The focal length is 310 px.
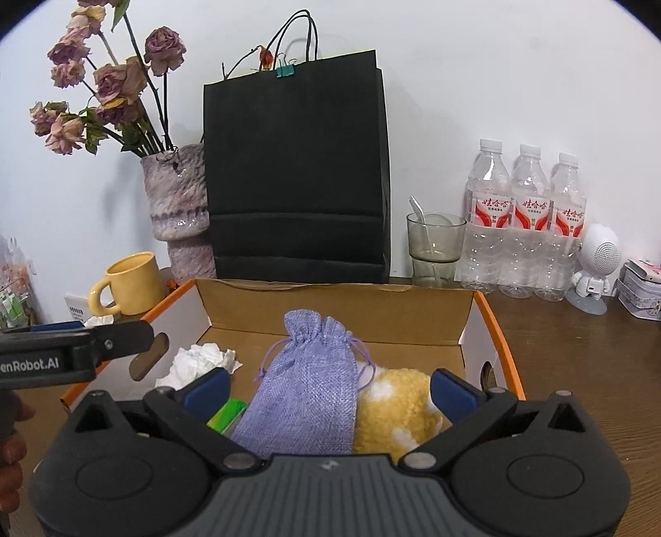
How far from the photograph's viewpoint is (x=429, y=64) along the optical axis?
33.2 centimetres

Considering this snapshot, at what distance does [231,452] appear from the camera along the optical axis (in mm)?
58

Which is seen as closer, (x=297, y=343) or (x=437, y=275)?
(x=297, y=343)

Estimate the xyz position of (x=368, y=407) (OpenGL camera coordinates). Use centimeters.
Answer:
(2.5, -7.3, -19.5)

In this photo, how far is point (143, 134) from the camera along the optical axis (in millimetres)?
369

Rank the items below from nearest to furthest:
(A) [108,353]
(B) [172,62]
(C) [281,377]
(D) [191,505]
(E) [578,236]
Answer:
(D) [191,505] → (A) [108,353] → (C) [281,377] → (B) [172,62] → (E) [578,236]

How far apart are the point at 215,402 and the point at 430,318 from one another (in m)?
0.250

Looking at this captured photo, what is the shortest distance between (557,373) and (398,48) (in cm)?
47.7

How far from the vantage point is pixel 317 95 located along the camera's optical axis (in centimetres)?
30.8

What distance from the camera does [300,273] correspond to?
1.372 feet

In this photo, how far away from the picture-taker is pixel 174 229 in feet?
1.428

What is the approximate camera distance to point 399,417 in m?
0.181

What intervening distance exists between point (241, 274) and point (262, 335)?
0.124 meters

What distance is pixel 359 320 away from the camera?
33.1 centimetres

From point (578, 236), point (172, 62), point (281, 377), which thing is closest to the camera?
point (281, 377)

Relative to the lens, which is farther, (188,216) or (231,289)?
(188,216)

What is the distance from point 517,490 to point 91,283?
1.122m

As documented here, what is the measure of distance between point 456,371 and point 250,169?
1.148 ft

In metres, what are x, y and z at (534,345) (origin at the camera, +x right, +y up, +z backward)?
(0.245, -0.058, -0.310)

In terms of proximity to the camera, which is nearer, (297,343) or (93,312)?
(297,343)

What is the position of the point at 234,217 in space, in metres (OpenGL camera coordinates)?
(-0.137, 0.113, -0.410)

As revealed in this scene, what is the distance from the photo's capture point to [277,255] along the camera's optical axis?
1.375ft

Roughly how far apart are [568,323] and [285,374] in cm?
38.6
